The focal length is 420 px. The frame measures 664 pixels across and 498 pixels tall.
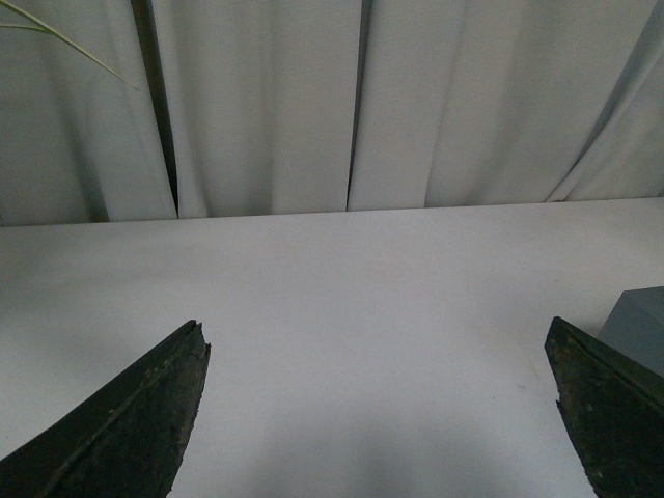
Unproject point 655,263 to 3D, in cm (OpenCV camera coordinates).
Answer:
(38.0, 0.9, 48.1)

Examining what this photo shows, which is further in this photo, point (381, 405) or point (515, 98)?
point (515, 98)

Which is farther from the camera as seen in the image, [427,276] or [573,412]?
[427,276]

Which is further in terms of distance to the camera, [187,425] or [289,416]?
[289,416]

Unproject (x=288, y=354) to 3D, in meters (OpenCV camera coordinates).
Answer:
(-0.036, 0.084, 0.352)

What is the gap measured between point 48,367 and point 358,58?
400 mm

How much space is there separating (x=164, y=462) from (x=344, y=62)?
16.34 inches

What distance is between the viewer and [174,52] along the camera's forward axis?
0.40 meters

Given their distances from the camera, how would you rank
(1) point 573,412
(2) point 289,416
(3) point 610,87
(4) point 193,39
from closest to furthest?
(1) point 573,412 < (2) point 289,416 < (4) point 193,39 < (3) point 610,87

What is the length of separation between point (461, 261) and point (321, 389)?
237 mm

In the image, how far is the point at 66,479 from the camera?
56 mm

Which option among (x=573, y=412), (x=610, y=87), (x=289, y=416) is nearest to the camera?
(x=573, y=412)

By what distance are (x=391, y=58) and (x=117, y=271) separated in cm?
36.2

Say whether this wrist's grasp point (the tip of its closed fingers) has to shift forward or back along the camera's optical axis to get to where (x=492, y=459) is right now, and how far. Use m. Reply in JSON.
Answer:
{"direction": "forward", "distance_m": 0.178}

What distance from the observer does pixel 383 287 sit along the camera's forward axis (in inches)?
16.94

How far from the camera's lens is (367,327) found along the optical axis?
38.2cm

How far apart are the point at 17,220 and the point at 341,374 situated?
44.1 cm

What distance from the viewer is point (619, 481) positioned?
0.07m

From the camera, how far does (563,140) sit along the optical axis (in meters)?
0.52

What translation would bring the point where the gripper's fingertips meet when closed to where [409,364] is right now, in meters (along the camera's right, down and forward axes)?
(0.056, 0.071, 0.246)

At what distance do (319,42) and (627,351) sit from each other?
37.8cm

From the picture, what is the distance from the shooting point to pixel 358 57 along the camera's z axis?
42.5 cm

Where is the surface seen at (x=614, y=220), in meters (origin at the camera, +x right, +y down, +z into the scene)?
(0.389, -0.047, 0.564)

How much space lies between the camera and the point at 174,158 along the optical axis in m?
0.47

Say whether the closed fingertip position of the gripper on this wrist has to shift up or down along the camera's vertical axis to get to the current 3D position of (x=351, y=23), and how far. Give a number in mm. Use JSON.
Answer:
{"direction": "up", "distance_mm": 245}

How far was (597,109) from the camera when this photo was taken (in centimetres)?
49.6

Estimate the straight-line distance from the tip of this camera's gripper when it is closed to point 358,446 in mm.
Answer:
215
